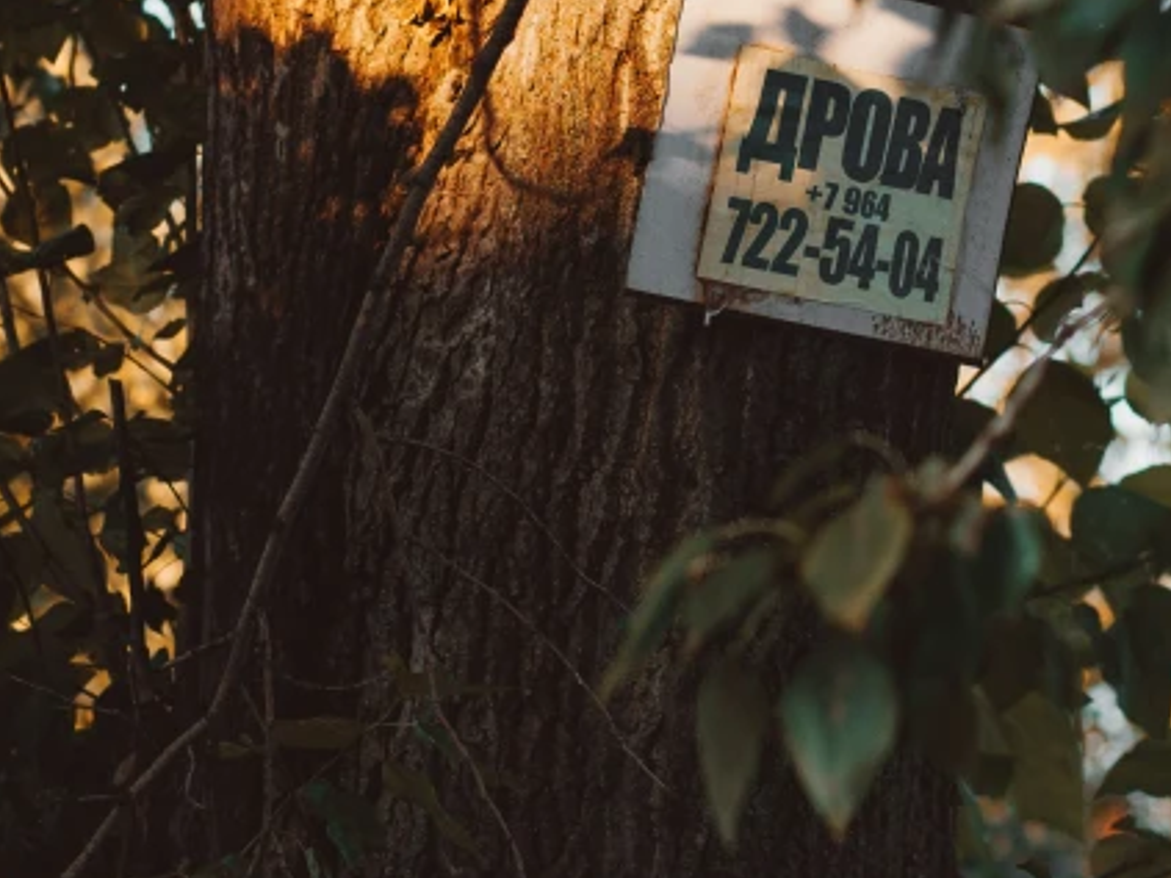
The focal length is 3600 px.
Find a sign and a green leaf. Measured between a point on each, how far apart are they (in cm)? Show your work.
Sign: pixel (831, 156), depth ≈ 242.7 cm
Green leaf: pixel (840, 727), depth ≈ 168.5 cm
Offset across the image ≈ 27.2 cm
Depth offset = 242.7 - 168.5 = 74.2 cm
Straight-line distance = √(offset across the image² + depth offset²) = √(27.2² + 74.2²) = 79.0 cm
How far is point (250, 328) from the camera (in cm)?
251.1
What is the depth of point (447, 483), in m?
2.412
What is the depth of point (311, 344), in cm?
248.3
